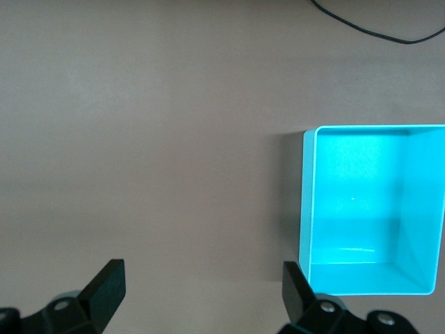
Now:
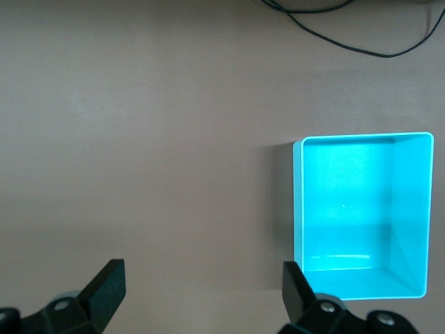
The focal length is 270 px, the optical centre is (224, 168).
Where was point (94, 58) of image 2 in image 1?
[96, 34]
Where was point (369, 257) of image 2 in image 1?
[376, 252]
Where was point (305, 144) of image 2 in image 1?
[319, 133]
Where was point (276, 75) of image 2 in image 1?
[289, 59]
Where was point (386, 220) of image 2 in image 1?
[395, 214]
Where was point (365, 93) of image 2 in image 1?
[382, 82]
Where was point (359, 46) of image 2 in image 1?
[378, 30]
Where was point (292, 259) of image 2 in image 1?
[297, 252]
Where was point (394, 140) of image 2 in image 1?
[409, 132]
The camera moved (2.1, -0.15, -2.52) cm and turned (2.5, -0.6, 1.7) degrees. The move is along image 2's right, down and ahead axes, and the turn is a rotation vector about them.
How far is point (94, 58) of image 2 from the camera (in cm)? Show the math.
Match in image 1: (96, 34)
Lens distortion: small
With the camera's turn undone = (96, 34) rotated by (-2.5, 0.6, -1.7) degrees = (98, 53)
Disparity in y = 53 − 58 = -5 px, too small to triangulate
Depth ≈ 57.1 cm
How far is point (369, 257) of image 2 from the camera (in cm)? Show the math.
Match in image 1: (376, 252)
Lens distortion: small
With the camera's turn undone = (376, 252) rotated by (-2.5, 0.6, -1.7) degrees = (385, 261)
Disparity in x = 385 − 369 = 16 px
Pixels from centre = 385 − 224 = 161 px
Depth = (focal length × move right − pixels from centre × move ahead) ÷ disparity = (270 × 2.1 − 161 × (-2.52)) ÷ 16 = (567 − (-405.72)) ÷ 16 = 972.72 ÷ 16 = 60.8 cm
